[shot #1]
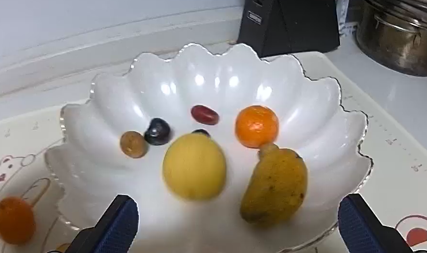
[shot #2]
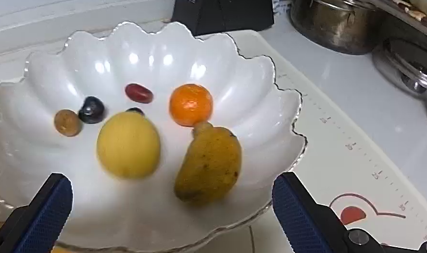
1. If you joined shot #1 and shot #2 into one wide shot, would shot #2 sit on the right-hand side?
Yes.
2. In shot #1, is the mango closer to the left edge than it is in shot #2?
No.
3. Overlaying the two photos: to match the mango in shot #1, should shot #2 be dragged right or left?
Right.
